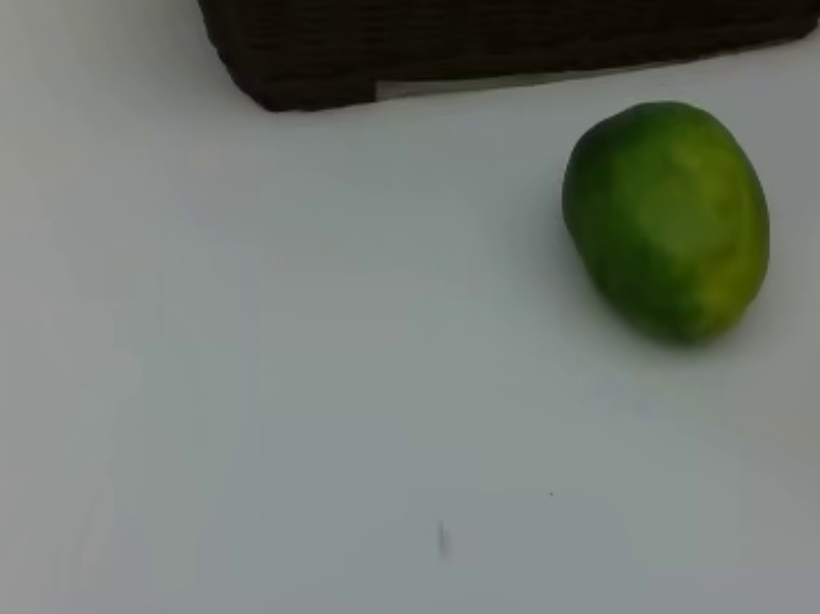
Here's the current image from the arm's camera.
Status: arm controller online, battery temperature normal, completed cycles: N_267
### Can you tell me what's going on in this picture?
A green fruit with a yellowish patch rests on a pale surface, with the edge of a dark, woven-looking object behind it.

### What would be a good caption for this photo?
A lone green fruit sits on a pale surface near a dark woven-looking object.

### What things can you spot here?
A green fruit, a dark woven-looking object, a pale surface

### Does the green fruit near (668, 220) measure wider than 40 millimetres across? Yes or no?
Yes.

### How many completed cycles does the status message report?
The status message reports N_267 completed cycles.

